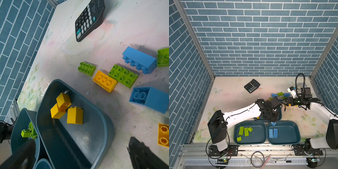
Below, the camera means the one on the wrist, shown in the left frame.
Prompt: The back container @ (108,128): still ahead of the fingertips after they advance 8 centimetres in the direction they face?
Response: No

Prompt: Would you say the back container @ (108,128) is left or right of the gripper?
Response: Right

